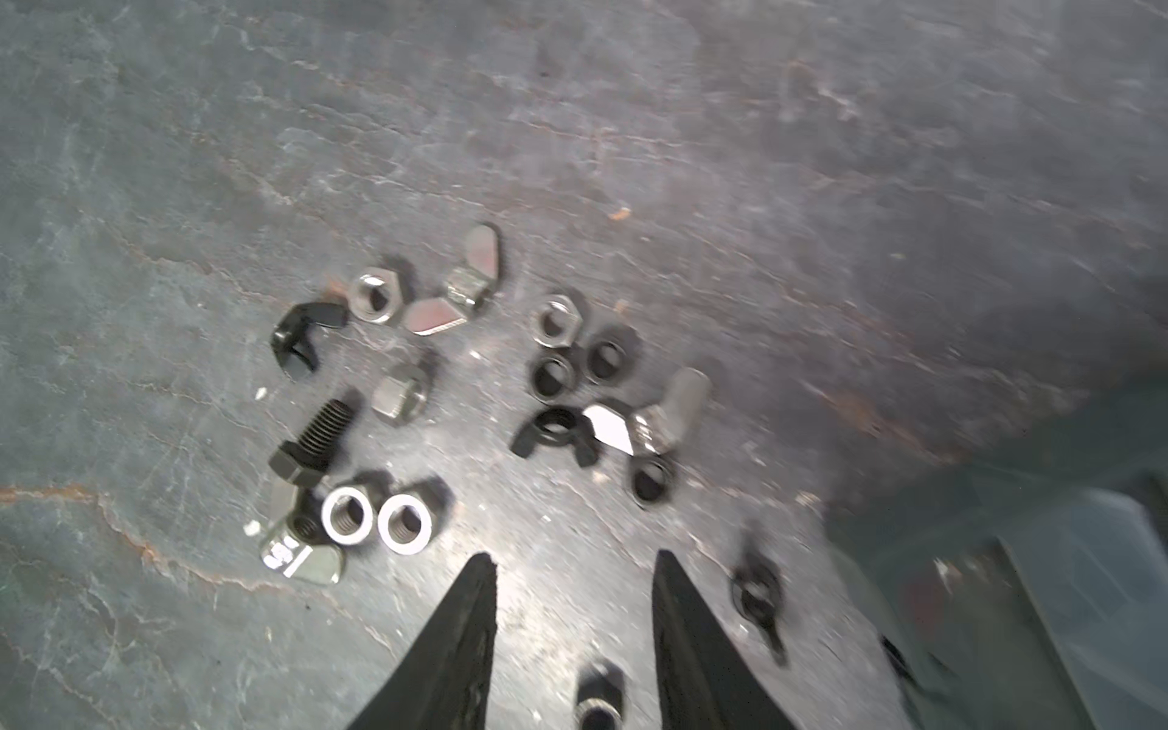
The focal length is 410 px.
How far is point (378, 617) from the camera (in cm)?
18.6
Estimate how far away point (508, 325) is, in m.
0.189
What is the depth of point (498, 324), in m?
0.190
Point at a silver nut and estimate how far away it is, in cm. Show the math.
Position in the image: (557, 320)
Endpoints: (543, 345), (571, 298)
Size in pixels = √((571 - 543)² + (345 - 298)²) = 55 px
Actual size ≈ 2.3 cm
Depth = focal length × actual size / size in pixels = 410 × 2.3 / 55 = 17.1 cm
